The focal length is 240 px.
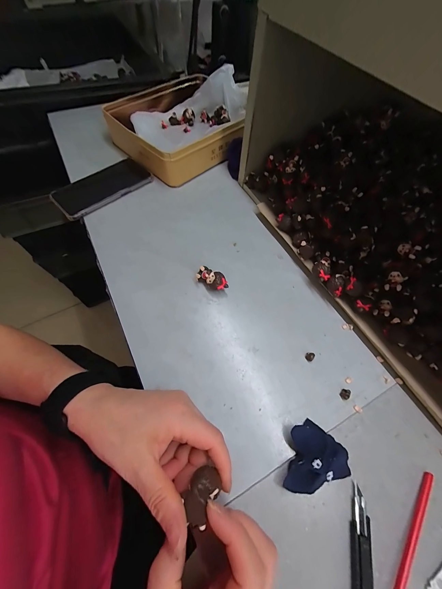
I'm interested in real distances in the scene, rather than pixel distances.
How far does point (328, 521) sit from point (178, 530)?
0.151 metres

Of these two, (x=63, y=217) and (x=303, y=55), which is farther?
(x=63, y=217)

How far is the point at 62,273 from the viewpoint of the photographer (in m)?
0.894

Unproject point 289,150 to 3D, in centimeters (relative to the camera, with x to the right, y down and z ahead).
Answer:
(11.1, -23.3, 38.1)

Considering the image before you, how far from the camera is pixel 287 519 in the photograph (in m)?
0.217

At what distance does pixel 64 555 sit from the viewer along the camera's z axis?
23.2 cm

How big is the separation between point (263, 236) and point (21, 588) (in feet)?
1.409

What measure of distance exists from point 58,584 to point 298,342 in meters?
0.334

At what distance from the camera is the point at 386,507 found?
8.75 inches

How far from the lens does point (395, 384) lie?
0.276 m

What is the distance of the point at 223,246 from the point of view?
36.3 centimetres

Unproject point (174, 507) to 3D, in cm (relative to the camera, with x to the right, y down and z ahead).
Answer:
(-3.2, 14.5, 16.0)

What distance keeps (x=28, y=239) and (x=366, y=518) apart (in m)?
0.964

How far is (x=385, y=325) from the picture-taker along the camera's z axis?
0.291 m

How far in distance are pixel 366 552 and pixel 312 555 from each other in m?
0.045

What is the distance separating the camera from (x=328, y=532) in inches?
8.29

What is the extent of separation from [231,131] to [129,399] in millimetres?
457

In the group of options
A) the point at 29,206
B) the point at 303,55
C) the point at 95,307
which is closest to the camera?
the point at 303,55

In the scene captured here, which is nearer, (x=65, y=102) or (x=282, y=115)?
(x=282, y=115)

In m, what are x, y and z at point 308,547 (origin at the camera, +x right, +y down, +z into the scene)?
(0.076, 0.223, 0.206)

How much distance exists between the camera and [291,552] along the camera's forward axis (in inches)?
8.09

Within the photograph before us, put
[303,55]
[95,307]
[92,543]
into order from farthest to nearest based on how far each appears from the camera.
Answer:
[95,307], [303,55], [92,543]

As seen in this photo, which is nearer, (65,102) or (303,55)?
(303,55)
